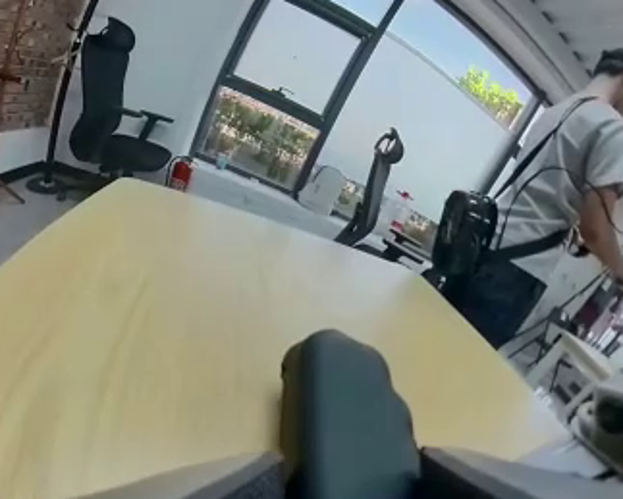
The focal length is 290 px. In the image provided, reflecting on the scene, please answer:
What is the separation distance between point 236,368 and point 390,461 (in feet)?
0.41

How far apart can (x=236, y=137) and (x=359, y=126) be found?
1.02 m

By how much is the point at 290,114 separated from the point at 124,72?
1.25m

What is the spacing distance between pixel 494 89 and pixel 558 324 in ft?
7.86

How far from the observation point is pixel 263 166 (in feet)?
8.21

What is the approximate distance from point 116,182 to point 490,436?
0.54 metres

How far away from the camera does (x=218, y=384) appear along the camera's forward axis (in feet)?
0.53

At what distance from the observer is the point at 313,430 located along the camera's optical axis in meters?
0.09

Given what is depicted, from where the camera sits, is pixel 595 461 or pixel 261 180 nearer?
pixel 595 461

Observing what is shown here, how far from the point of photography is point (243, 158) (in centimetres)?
246.3

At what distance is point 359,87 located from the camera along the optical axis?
229.6cm

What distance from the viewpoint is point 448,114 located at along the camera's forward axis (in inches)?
95.56

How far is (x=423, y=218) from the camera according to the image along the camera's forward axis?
2778mm

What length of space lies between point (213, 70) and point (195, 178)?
784 mm

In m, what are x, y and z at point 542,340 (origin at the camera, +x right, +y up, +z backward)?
(2.248, -0.808, -2.199)

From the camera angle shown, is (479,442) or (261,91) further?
(261,91)

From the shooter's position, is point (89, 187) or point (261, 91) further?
point (261, 91)

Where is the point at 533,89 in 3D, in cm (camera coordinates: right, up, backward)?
(213.0, 171.4, -231.3)

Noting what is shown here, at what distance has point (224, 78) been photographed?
85.58 inches

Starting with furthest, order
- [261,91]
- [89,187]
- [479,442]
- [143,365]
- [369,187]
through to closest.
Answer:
[261,91]
[89,187]
[369,187]
[479,442]
[143,365]

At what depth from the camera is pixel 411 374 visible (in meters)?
0.25

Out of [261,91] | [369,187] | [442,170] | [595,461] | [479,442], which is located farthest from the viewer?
[442,170]

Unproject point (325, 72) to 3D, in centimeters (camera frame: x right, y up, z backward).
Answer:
(8.3, 144.6, -224.1)
